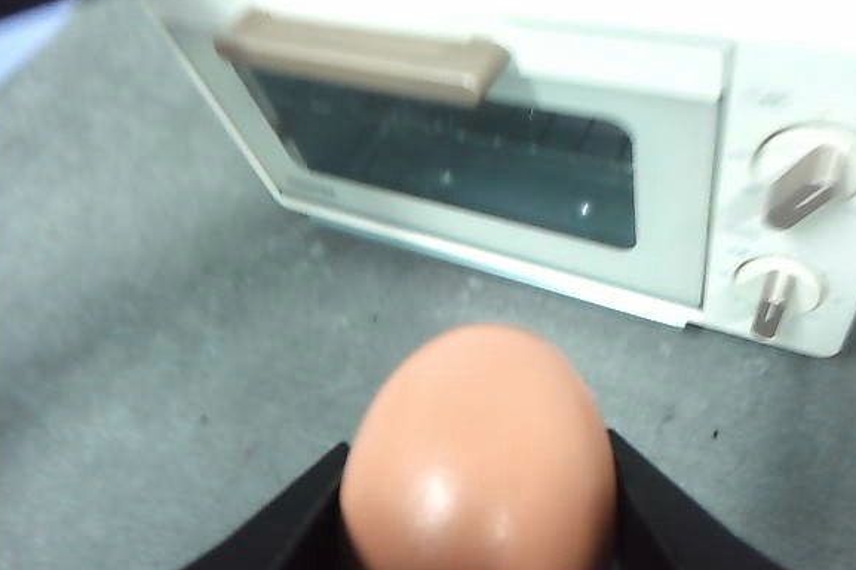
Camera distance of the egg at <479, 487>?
3.3in
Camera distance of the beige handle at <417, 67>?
10.1in
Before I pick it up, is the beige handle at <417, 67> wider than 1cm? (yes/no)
yes
